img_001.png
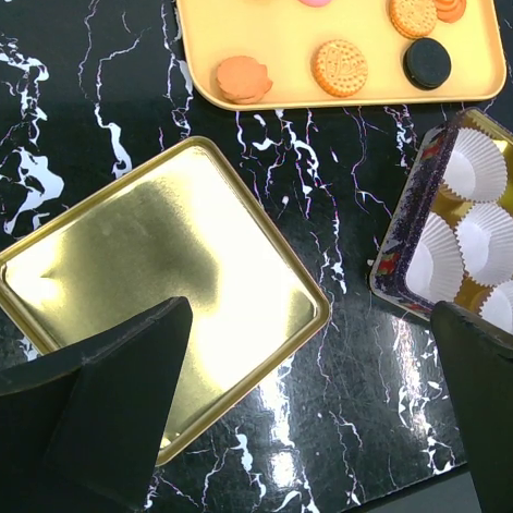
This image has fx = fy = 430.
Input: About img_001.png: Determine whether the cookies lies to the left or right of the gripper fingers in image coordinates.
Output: Right.
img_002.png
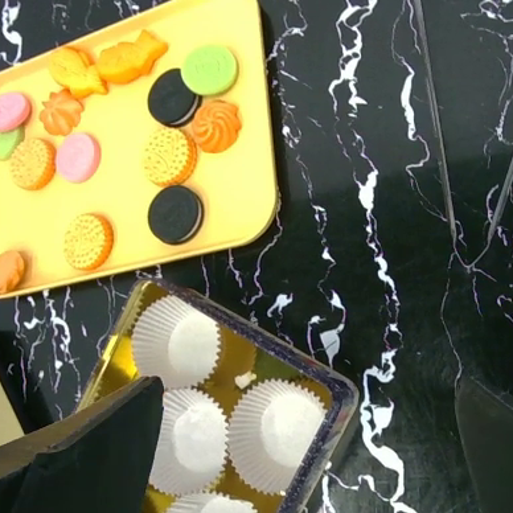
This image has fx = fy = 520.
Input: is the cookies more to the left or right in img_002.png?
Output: Left.
